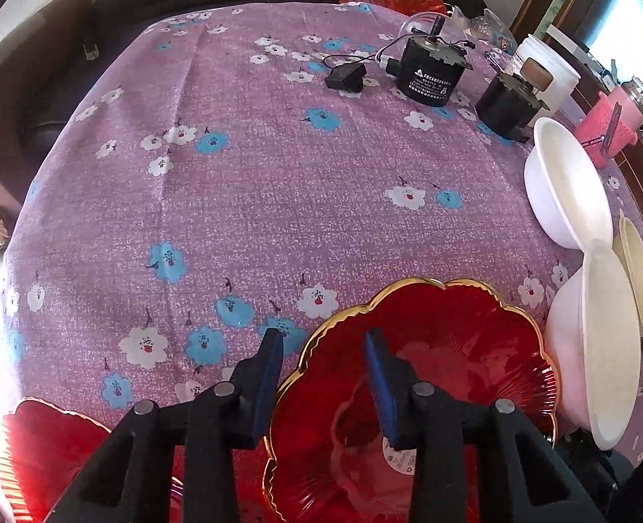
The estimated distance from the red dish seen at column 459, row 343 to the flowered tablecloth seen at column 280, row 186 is 139 mm.
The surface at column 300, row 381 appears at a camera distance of 105 mm.
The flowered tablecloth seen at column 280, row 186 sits 163 mm from the camera.
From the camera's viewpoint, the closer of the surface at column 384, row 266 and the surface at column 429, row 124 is the surface at column 384, row 266.
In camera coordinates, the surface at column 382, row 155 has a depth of 183 mm.
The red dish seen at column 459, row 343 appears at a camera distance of 134 mm.
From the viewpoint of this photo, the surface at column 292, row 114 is 189 mm away.
